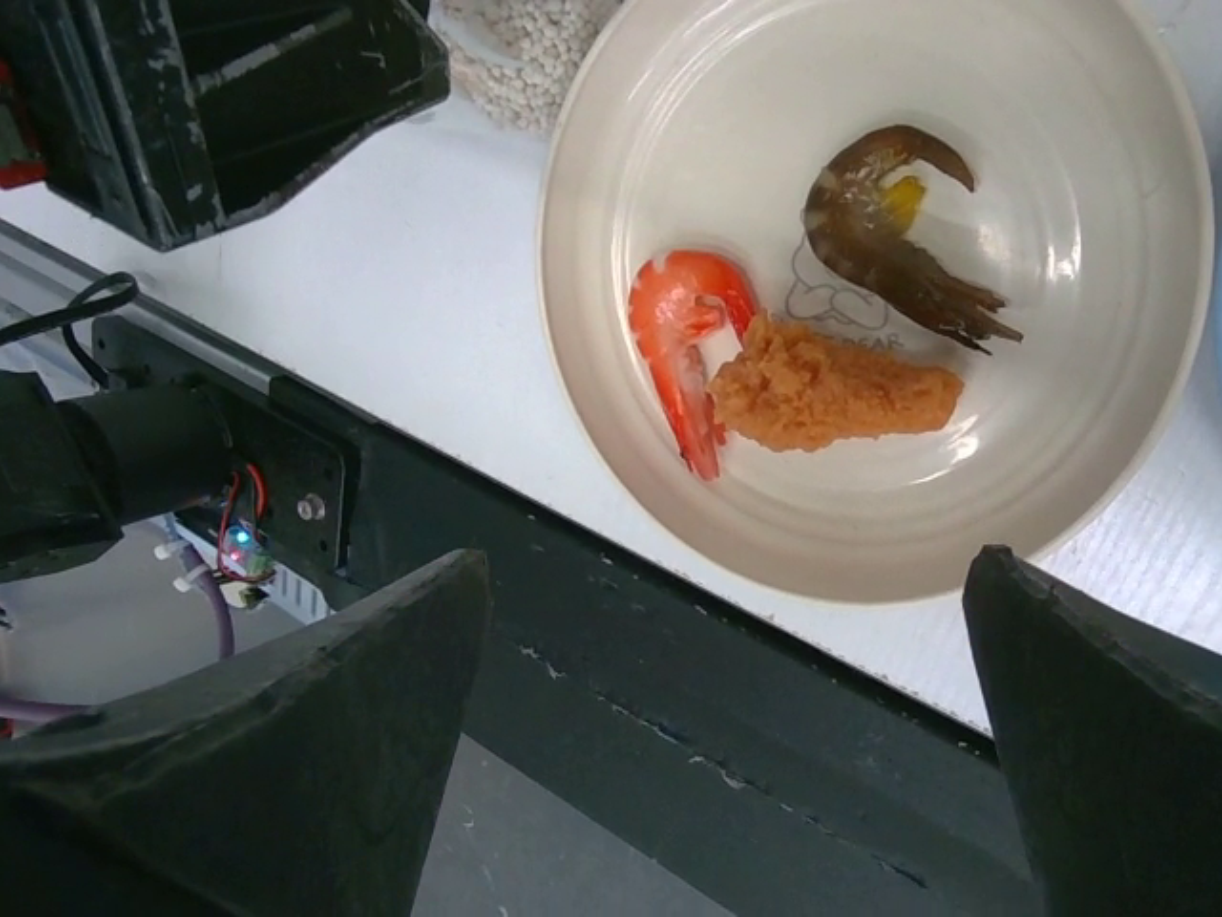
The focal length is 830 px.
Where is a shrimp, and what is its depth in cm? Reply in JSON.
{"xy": [860, 214], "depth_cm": 24.0}
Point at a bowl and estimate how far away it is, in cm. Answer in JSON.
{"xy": [724, 94], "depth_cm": 25.3}
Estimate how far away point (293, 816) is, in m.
0.083
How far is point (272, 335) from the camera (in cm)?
39.0
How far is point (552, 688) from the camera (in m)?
0.365
